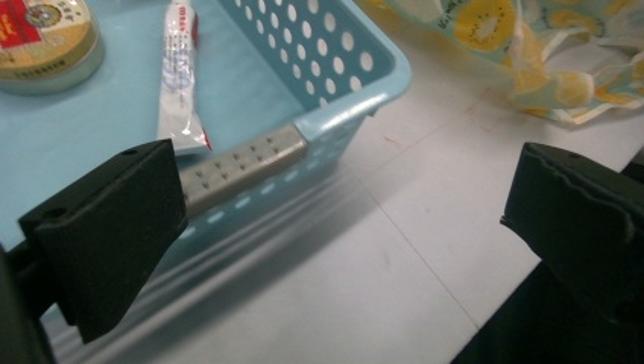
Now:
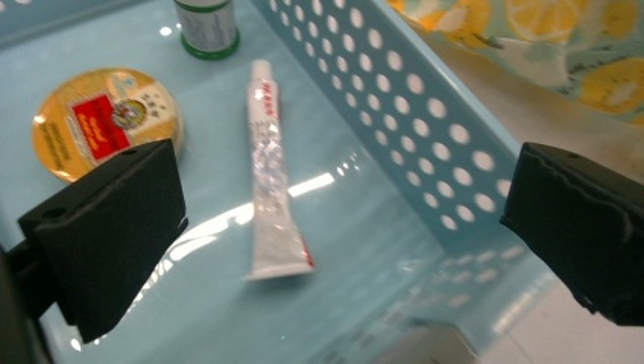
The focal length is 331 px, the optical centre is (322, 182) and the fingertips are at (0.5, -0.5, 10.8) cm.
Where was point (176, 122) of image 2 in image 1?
[91, 26]
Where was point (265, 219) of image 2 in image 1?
[169, 110]
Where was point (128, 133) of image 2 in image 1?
[40, 30]
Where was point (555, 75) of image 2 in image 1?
[433, 9]
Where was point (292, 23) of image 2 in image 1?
out of view
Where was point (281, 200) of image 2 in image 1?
[186, 96]
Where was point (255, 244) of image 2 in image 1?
[158, 132]
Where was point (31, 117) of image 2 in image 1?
out of view
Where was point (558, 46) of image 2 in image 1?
out of view
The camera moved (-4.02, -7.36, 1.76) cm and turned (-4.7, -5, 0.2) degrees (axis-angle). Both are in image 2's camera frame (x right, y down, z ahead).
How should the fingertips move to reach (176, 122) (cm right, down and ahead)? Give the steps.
Match in image 1: (91, 26)
Lens distortion: small
Without the rotation = (91, 26) rotated by (4.7, 5, -0.2) degrees = (123, 2)
Disparity in y = 2 - 122 = -120 px
Pixels from centre = 2 - 182 = -180 px
Depth = (focal length × move down - pixels from centre × move ahead) / disparity = (331 × (-7.36) - (-180) × 1.76) / (-120) = (-2436.16 - (-316.8)) / (-120) = -2119.36 / (-120) = 17.7 cm
Right of the camera = (x - centre x) × depth / focal length = (176 - 322) × 17.7 / 331 = -7.8 cm
Down from the camera = (y - centre y) × depth / focal length = (122 - 182) × 17.7 / 331 = -3.2 cm
From the fingertips = (right, down, depth) - fingertips = (-7.8, -3.2, 17.7) - (0.5, -0.5, 10.8) = (-8.3, -2.7, 6.9) cm
Between the fingers? no
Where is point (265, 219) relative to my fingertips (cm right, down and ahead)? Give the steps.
Match in image 1: (169, 110)
Lens distortion: small
Without the rotation = (169, 110) rotated by (4.7, 5, -0.2) degrees = (200, 85)
Disparity in y = 85 - 219 = -134 px
Pixels from centre = 85 - 182 = -97 px
Depth = (focal length × move down - pixels from centre × move ahead) / disparity = (331 × (-7.36) - (-97) × 1.76) / (-134) = (-2436.16 - (-170.72)) / (-134) = -2265.44 / (-134) = 16.9 cm
Right of the camera = (x - centre x) × depth / focal length = (265 - 322) × 16.9 / 331 = -2.9 cm
Down from the camera = (y - centre y) × depth / focal length = (219 - 182) × 16.9 / 331 = 1.9 cm
From the fingertips = (right, down, depth) - fingertips = (-2.9, 1.9, 16.9) - (0.5, -0.5, 10.8) = (-3.4, 2.4, 6.1) cm
Between the fingers? no
